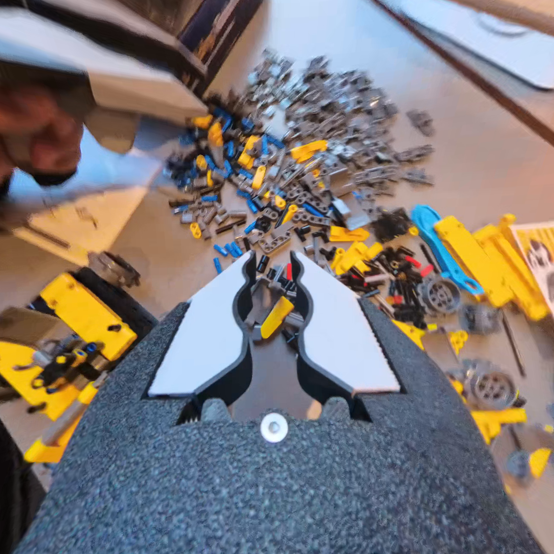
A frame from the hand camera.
Work out how far the partly built yellow model seen at [85, 319] is from the camera's viewpoint. Round it. Use a full sentence. -> Measured from the camera, the partly built yellow model seen at [85, 319] is 17 cm away.
what is distance of the surface at [372, 188] to the camera
Round it. Use a full sentence. -> The photo places the surface at [372, 188] at a depth of 24 cm.
If I drew a straight line from the surface at [187, 470] to the partly built yellow model seen at [85, 319], how long would it be? Round it. Use a full sentence. -> The estimated distance from the partly built yellow model seen at [85, 319] to the surface at [187, 470] is 17 cm.
Find the depth of the surface at [187, 470]. Round it. Use a full sentence. -> The range from the camera to the surface at [187, 470] is 4 cm.
Is the separation between the surface at [158, 10] and the camera under 35 cm? Yes or no? -> Yes.
How far into the scene is the surface at [231, 217], counting from the camera? Round it. Use a full sentence. -> The distance between the lens and the surface at [231, 217] is 23 cm.
Estimate how far from the lens the surface at [436, 32] is. Round it. Use a full sentence. -> The distance between the lens and the surface at [436, 32] is 30 cm.
